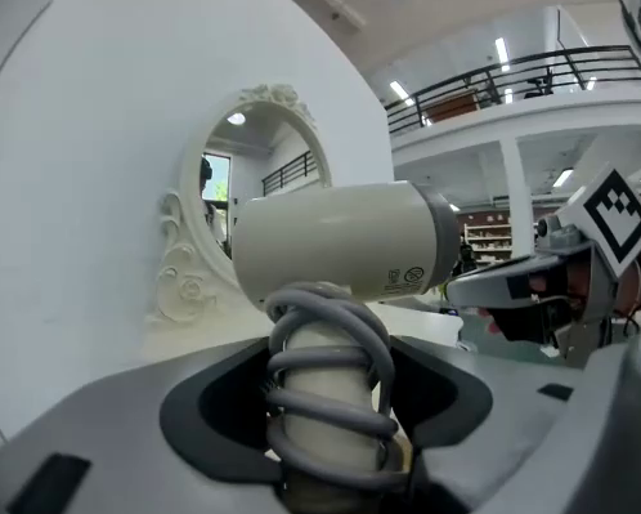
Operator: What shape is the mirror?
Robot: Oval
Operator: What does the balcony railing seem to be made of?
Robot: Dark metal
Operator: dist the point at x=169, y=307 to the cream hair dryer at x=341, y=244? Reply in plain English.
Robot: The estimated distance from the cream hair dryer at x=341, y=244 to the point at x=169, y=307 is 48.1 centimetres.
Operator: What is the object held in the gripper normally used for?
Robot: It is used to dry hair with blown air.
